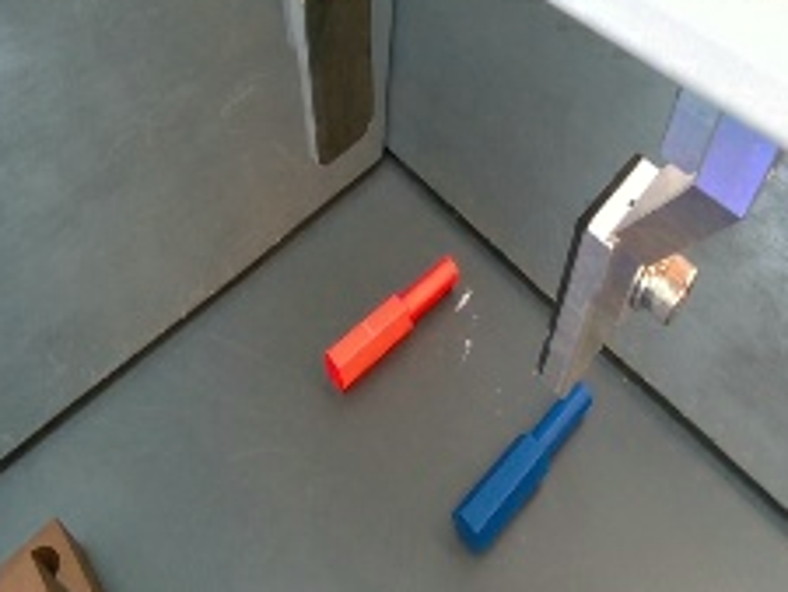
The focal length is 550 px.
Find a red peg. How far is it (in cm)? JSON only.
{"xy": [397, 327], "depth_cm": 34.3}
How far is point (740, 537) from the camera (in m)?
0.296
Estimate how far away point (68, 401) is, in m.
0.325
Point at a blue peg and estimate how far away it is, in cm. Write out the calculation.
Location: (520, 467)
Opposite edges: (506, 451), (541, 480)
Size in pixels = √((541 − 506)² + (480 − 451)²) = 45 px
Actual size ≈ 2.3 cm
Depth = focal length × actual size ÷ size in pixels = 550 × 2.3 ÷ 45 = 28.1 cm
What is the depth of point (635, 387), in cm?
34.2
